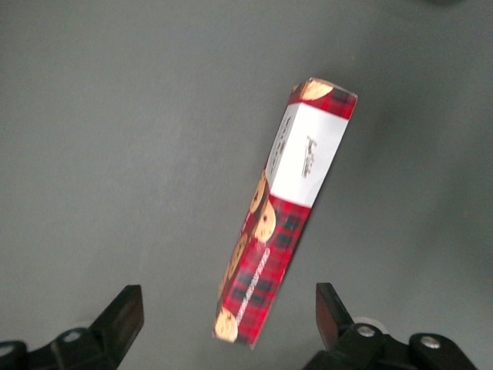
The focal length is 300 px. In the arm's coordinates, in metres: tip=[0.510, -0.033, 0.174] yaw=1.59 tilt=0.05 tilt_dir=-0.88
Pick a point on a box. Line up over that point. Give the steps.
Box: pixel (282, 215)
Spot straight below the gripper: (243, 206)
Error right in the image ≈ 0.035 m
Error up in the image ≈ 0.016 m (measured parallel to the ground, though from here the point appears below the landing spot)
Image right, in the arm's axes = (cos(yaw), sin(yaw)) = (cos(1.59), sin(1.59)) = (-0.019, 1.000)
Image up, in the arm's axes = (-sin(yaw), cos(yaw)) = (-1.000, -0.019)
Move = error right × image right + error up × image up = 0.035 × (-0.019, 1.000) + 0.016 × (-1.000, -0.019) = (-0.017, 0.035) m
Goal = tip + move = (0.510, -0.033) + (-0.017, 0.035) = (0.493, 0.002) m
Length of the move = √((-0.017)² + 0.035²) = 0.039 m
Already lined up (within 0.02 m)? 0.039 ≥ 0.02, so no
